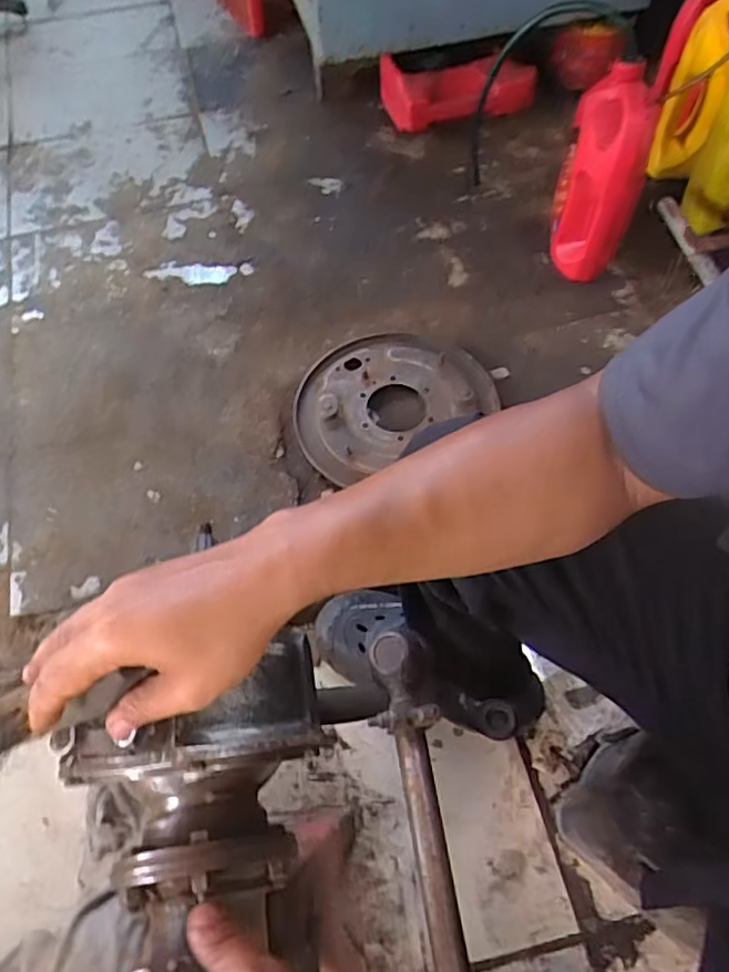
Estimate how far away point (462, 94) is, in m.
1.046
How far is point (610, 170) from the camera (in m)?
0.910
